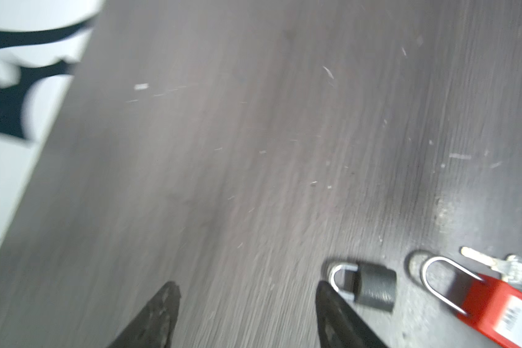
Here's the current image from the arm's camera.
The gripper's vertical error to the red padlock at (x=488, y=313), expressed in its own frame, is 61 mm down.
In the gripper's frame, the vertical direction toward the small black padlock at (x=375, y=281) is down.
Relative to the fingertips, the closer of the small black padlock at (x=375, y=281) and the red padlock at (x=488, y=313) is the small black padlock.
